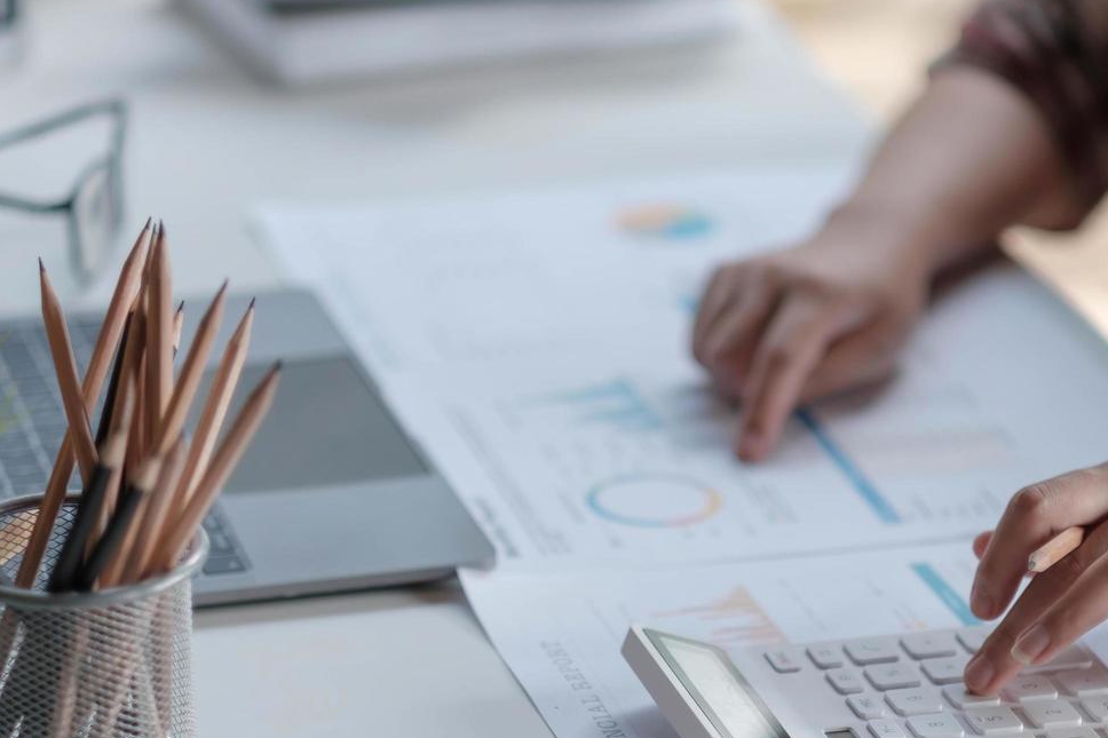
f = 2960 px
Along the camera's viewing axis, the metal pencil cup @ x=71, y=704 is 889mm out.
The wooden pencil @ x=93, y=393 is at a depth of 930mm.
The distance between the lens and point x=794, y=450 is 1210mm.
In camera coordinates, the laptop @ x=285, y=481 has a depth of 1122mm.
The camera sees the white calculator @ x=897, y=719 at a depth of 990mm.
